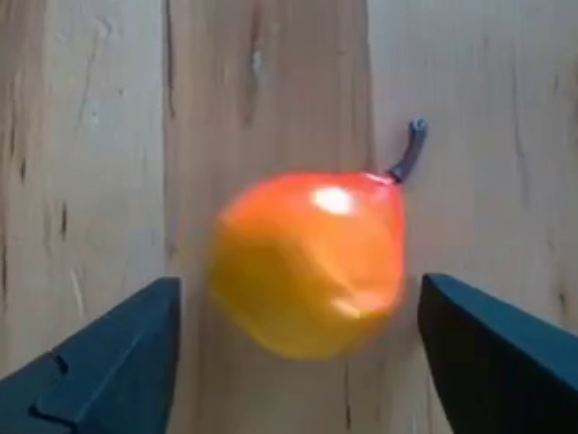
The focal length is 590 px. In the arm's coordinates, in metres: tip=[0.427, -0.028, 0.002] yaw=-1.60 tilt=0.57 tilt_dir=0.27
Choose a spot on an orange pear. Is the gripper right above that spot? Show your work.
Orange pear: at (309, 263)
Where the gripper would land: (311, 293)
Gap right in the picture ≈ 0.001 m
Gap up in the picture ≈ 0.004 m
Picture right, in the arm's axes = (cos(yaw), sin(yaw)) = (cos(-1.60), sin(-1.60)) = (-0.029, -1.000)
Picture up, in the arm's axes = (-sin(yaw), cos(yaw)) = (1.000, -0.029)
Move = gap right * picture right + gap up * picture up = 0.001 * (-0.029, -1.000) + 0.004 * (1.000, -0.029) = (0.004, -0.001) m
Goal = tip + move = (0.427, -0.028) + (0.004, -0.001) = (0.431, -0.029) m
Length of the move = sqrt(0.004^2 + (-0.001)^2) = 0.004 m
Lined up (within 0.02 m)? 0.004 < 0.02, so yes
